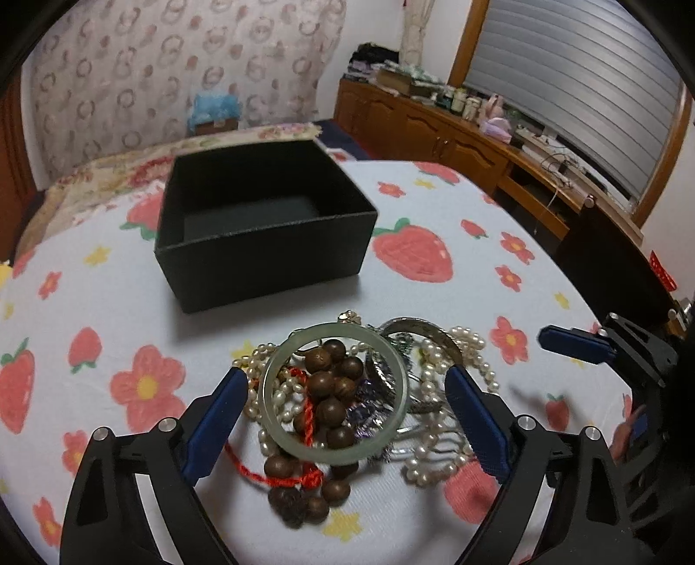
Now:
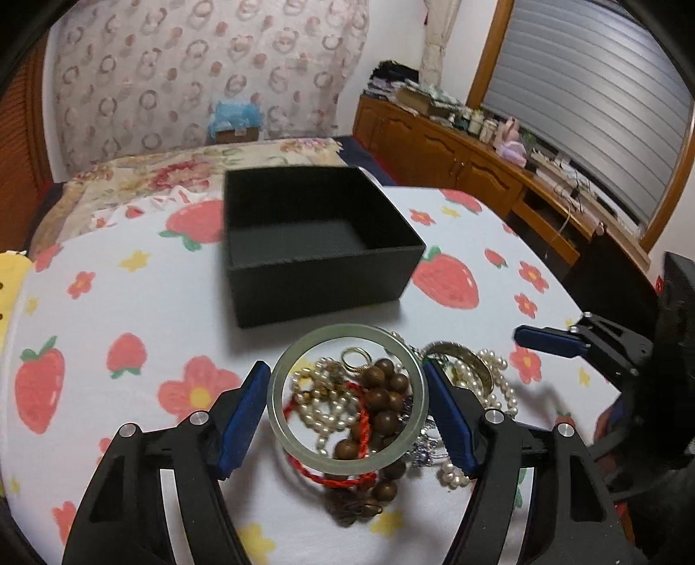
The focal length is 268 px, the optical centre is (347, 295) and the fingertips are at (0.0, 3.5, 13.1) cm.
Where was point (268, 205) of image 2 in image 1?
[221, 186]
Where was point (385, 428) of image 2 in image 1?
[330, 418]
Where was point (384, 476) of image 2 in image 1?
[332, 474]
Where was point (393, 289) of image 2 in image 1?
[348, 262]
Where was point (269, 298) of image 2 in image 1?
[207, 279]
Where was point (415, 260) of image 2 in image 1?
[369, 228]
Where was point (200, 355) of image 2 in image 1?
[148, 344]
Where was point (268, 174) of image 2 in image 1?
[218, 154]
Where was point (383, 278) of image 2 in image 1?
[334, 250]
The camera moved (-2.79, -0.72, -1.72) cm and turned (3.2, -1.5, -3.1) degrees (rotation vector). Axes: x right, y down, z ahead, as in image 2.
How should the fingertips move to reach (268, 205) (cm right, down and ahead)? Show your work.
In image 1: (221, 186)
Lens distortion: too large to triangulate
Depth ≈ 23.2 cm
Right of the camera ≈ -7.4 cm
Down from the camera ≈ -8.4 cm
From the fingertips = (right, down, depth) - fingertips = (-7.4, -8.4, 23.2) - (0.0, 3.5, 13.1) = (-7.4, -11.9, 10.1) cm
Is that point where the fingertips would close? no
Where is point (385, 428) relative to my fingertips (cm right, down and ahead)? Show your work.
In image 1: (330, 418)
Lens distortion: too large to triangulate
Depth ≈ 12.5 cm
Right of the camera ≈ 2.0 cm
Down from the camera ≈ 6.8 cm
From the fingertips = (right, down, depth) - fingertips = (2.0, 6.8, 12.5) - (0.0, 3.5, 13.1) = (2.0, 3.3, -0.6) cm
Is that point where the fingertips would close? no
